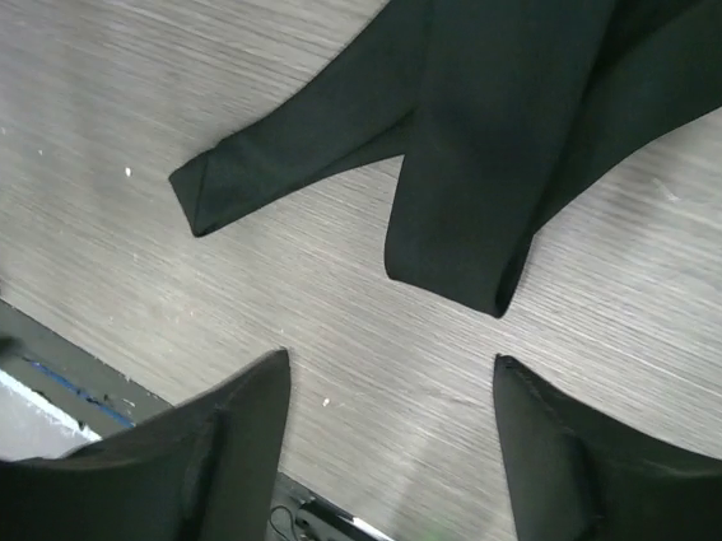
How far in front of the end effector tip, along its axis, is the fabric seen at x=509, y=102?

9.9 cm

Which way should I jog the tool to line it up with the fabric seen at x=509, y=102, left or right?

Right

